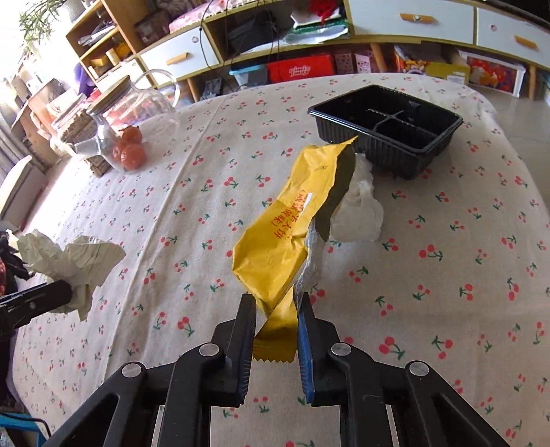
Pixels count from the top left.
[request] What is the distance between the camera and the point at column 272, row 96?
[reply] About 37 centimetres from the camera.
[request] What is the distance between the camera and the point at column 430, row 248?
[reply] About 16 centimetres from the camera.
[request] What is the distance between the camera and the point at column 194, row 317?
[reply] About 19 centimetres from the camera.
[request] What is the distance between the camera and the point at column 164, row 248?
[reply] About 25 centimetres from the camera.
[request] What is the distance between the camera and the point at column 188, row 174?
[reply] About 30 centimetres from the camera.
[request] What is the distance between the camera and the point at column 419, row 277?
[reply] About 16 centimetres from the camera.
